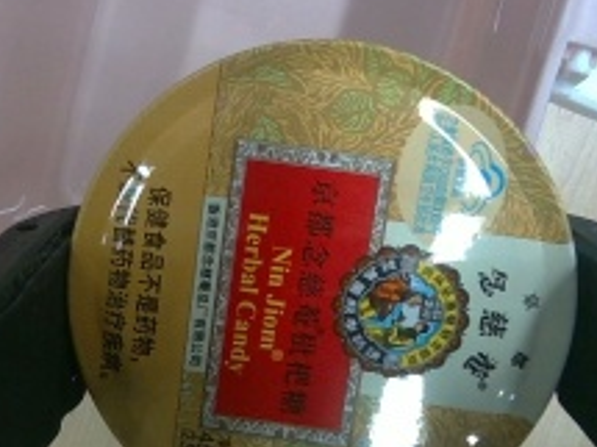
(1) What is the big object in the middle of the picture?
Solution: It is a round tin of Nin Jiom Herbal Candy.
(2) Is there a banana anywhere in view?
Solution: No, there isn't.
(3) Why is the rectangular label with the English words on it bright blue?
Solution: That rectangular label is actually red, not blue.
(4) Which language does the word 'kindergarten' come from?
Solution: German.
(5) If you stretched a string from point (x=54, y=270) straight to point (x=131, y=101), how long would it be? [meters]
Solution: 0.178
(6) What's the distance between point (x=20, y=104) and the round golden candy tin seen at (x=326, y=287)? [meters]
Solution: 0.165
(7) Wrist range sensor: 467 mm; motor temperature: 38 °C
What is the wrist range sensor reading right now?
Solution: The wrist range sensor reads 467 mm.
